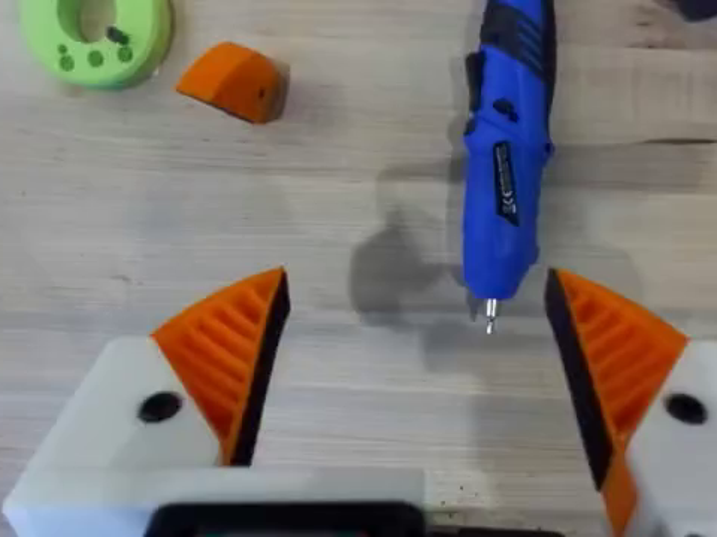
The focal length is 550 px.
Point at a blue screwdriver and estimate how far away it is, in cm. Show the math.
Location: (510, 69)
Edges: (466, 165), (543, 167)
Size in pixels = √((543 − 466)² + (167 − 165)²) = 77 px
True size ≈ 4.7 cm
Distance = focal length × true size ÷ size in pixels = 550 × 4.7 ÷ 77 = 33.6 cm
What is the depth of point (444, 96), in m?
0.36
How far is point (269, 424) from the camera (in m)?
0.39
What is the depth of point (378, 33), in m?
0.36
